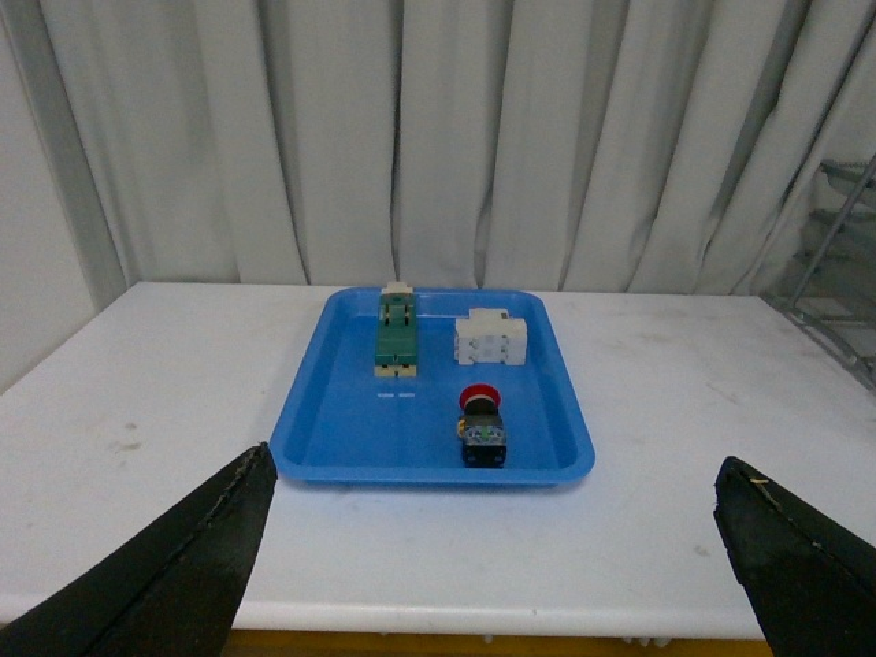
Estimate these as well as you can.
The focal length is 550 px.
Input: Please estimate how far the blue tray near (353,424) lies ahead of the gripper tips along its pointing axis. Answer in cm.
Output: 32.1 centimetres
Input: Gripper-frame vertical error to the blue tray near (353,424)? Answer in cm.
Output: 25.5 centimetres down
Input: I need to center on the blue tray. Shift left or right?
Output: left
